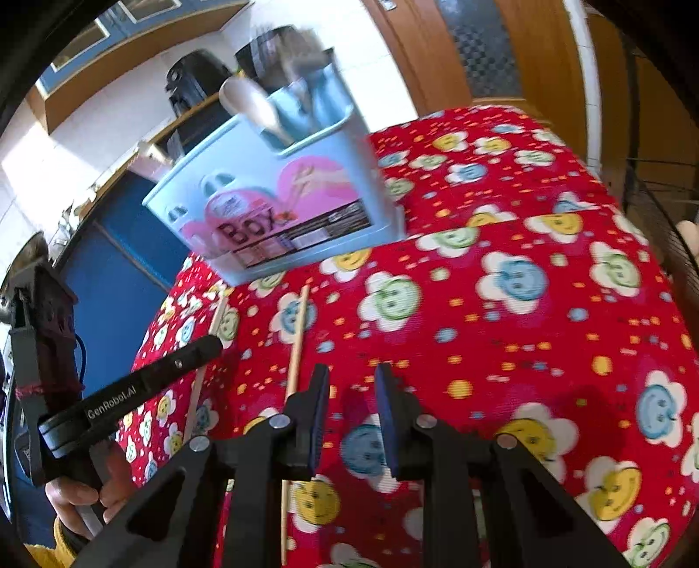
The distance between the lens and the surface at (436, 423) is seventy-six millimetres.
Comparing the surface at (467, 518) and the surface at (362, 364), the smaller distance from the camera belongs to the surface at (467, 518).
Relative to the camera, the surface at (465, 233) sits at a depth of one hundred fifty-six millimetres.
A string stretched from the surface at (436, 423) to the surface at (467, 518) would measure thirty-six millimetres.
Looking through the camera, the surface at (239, 193) is about one hundred sixty millimetres away.
When the surface at (545, 351) and the surface at (287, 370) are compared by distance to the camera, the closer is the surface at (545, 351).
The surface at (239, 193) lies at a distance from the surface at (465, 233) of about one hundred fifty-one millimetres.
